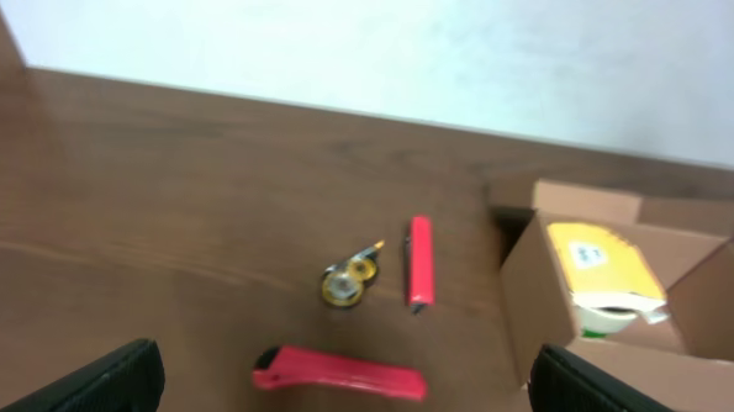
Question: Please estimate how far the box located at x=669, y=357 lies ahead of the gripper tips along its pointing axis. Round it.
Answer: Approx. 15 centimeters.

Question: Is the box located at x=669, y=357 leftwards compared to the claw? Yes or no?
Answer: No.

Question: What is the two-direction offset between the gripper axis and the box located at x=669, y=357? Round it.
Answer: 24 centimeters to the right and 14 centimeters down.

